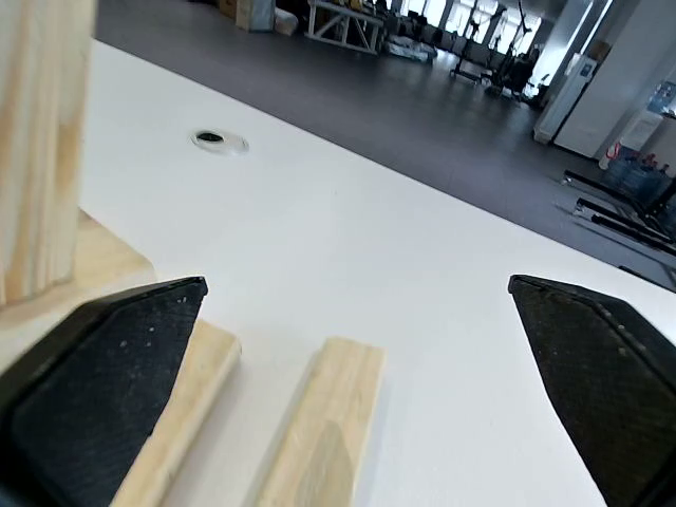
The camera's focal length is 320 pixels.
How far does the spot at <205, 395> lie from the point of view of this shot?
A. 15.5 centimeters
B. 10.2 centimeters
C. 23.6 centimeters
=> A
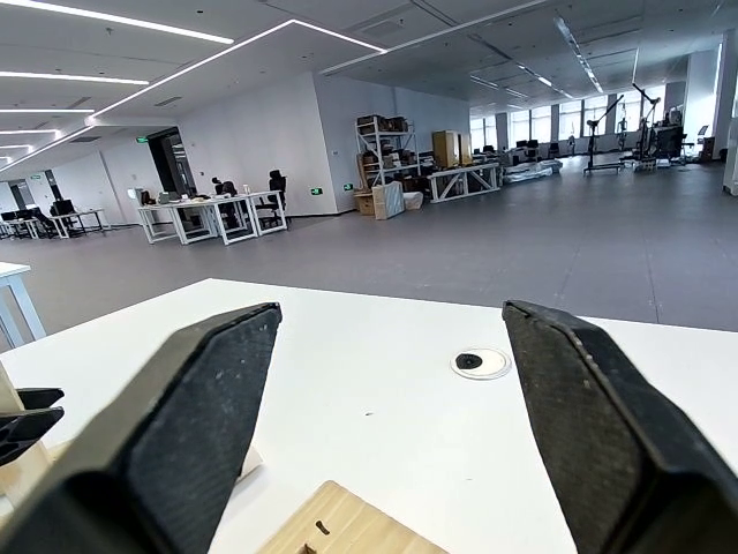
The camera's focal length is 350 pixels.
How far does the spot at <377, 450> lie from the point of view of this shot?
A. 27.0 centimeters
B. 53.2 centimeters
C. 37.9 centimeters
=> A
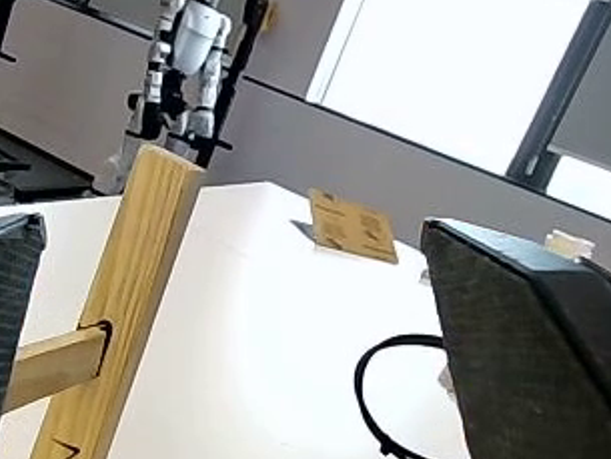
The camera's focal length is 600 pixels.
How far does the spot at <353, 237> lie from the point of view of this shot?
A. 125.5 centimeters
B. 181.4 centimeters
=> A
